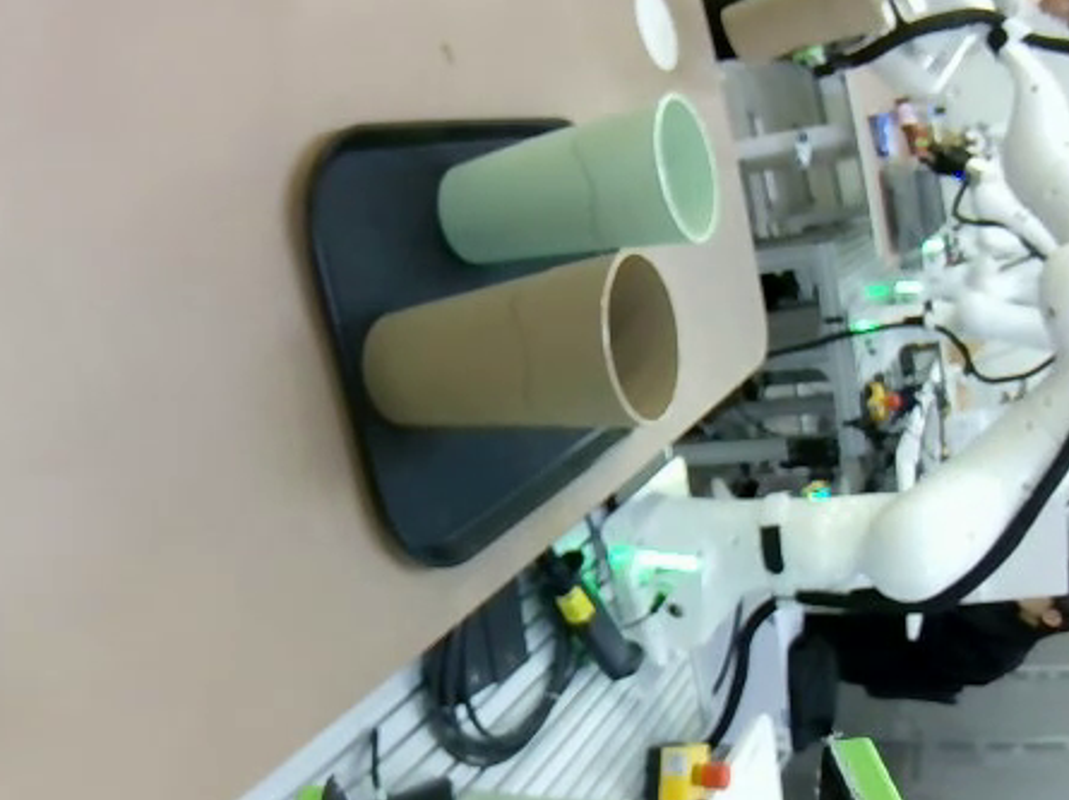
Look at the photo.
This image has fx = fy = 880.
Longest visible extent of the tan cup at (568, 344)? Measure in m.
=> 0.166 metres
